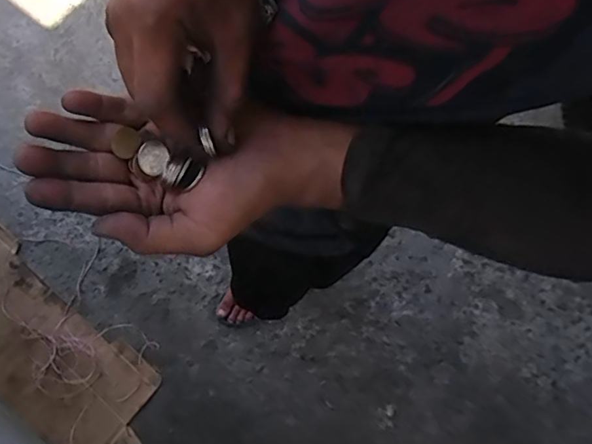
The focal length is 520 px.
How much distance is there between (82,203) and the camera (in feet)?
0.959

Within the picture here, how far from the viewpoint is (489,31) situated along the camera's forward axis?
9.23 inches

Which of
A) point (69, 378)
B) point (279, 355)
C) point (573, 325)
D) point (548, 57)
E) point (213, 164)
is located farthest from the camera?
point (573, 325)

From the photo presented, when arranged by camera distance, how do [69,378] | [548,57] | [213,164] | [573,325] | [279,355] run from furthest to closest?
[573,325] → [279,355] → [69,378] → [213,164] → [548,57]

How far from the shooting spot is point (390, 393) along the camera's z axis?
134.8 centimetres

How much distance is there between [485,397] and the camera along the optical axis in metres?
1.384

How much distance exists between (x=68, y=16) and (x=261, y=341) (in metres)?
1.053

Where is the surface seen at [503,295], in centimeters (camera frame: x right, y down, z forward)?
(51.3, 18.5, 149.4)

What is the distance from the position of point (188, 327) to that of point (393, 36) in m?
1.125

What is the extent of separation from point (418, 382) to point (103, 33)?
123.3 cm

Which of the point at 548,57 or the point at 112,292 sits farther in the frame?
the point at 112,292

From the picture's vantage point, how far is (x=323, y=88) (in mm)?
329

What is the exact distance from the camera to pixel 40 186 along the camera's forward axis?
0.898 feet

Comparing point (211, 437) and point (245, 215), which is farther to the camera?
point (211, 437)

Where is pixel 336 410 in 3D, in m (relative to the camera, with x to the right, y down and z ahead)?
(0.083, 0.449, 1.321)

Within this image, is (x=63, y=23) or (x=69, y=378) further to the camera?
(x=63, y=23)

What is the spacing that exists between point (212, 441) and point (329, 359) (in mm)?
344

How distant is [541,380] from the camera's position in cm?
144.0

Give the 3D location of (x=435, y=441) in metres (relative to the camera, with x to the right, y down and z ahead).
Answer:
(0.307, 0.508, 1.337)

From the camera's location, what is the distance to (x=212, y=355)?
4.218ft

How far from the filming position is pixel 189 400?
1.257 m

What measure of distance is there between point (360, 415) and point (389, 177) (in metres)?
1.123

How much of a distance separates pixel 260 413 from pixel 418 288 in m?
0.508
